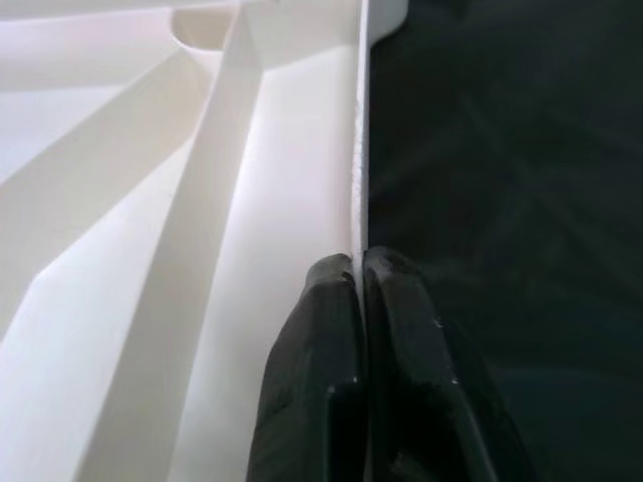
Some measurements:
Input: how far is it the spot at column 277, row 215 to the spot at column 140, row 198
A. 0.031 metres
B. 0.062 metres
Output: B.
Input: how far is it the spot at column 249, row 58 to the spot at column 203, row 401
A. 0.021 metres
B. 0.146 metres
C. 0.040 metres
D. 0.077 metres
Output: B.
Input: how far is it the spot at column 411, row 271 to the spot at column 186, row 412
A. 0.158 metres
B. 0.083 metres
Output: B.
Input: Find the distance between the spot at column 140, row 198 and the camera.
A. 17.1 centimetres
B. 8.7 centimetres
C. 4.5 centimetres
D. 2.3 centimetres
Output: A.
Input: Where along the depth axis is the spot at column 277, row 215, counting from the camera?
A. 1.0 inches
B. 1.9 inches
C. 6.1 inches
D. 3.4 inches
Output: C.
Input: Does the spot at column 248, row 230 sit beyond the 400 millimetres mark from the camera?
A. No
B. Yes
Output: A.
